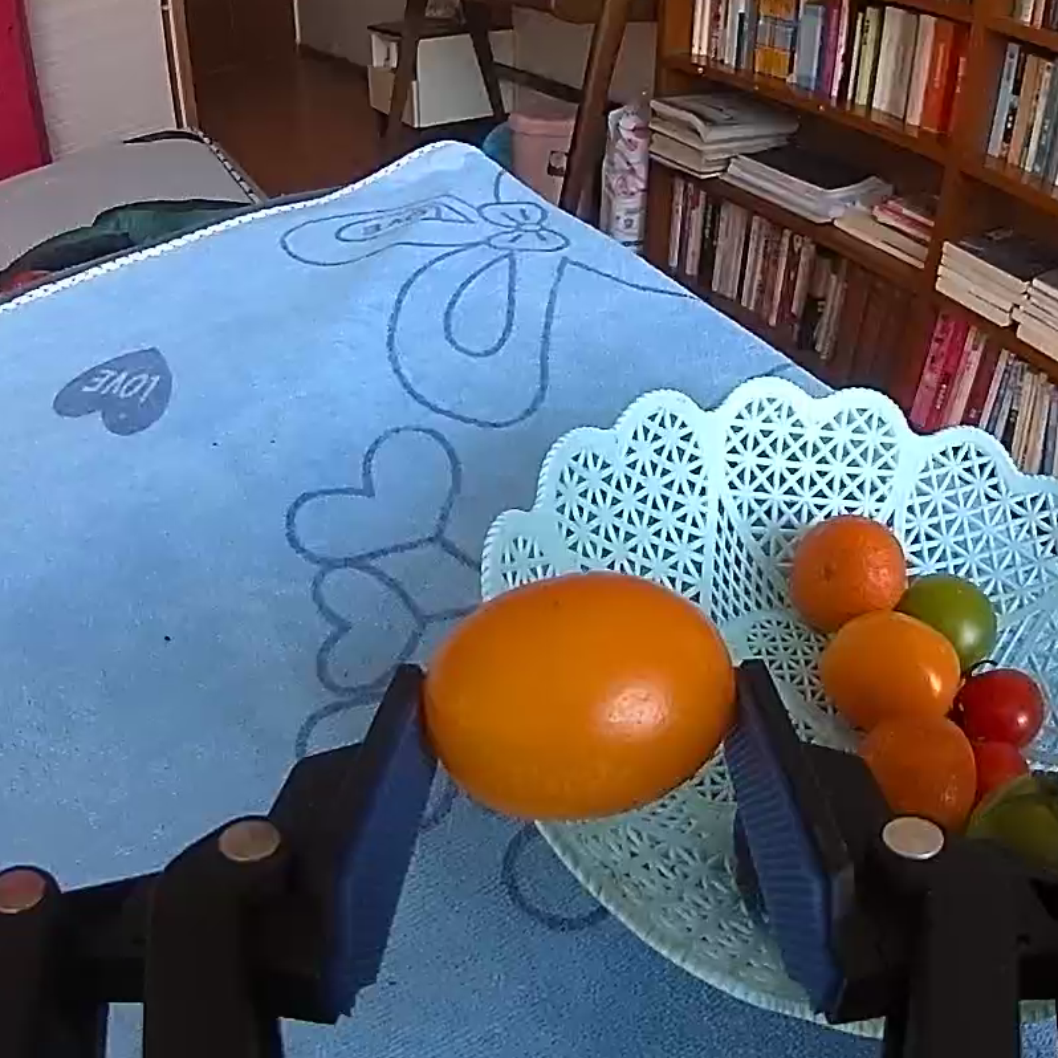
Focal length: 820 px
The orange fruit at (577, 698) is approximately 0.04 m in width.
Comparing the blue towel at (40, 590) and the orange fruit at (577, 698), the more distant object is the blue towel.
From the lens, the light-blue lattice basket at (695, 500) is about 0.27 m away.
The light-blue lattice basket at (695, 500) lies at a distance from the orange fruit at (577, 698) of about 0.18 m.
